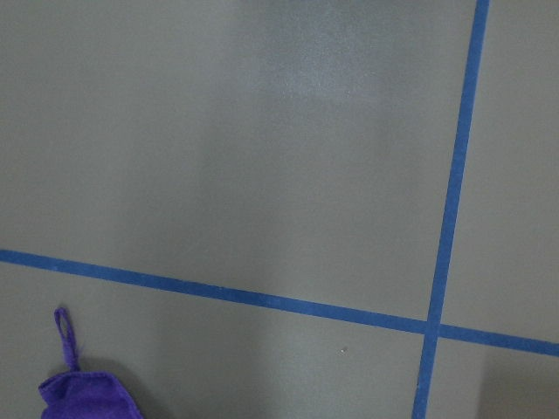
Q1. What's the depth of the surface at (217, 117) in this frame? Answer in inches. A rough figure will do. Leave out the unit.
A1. 12

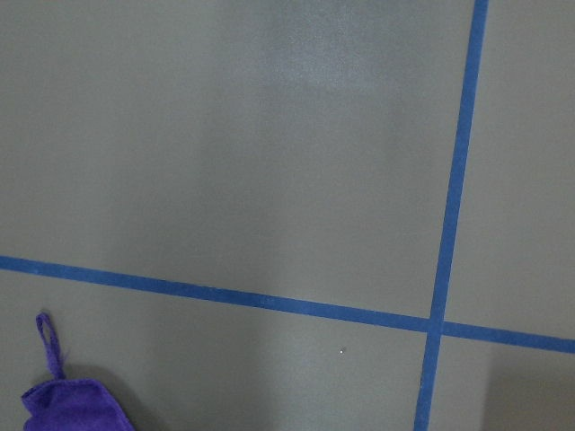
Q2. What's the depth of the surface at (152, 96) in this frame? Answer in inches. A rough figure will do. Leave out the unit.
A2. 12

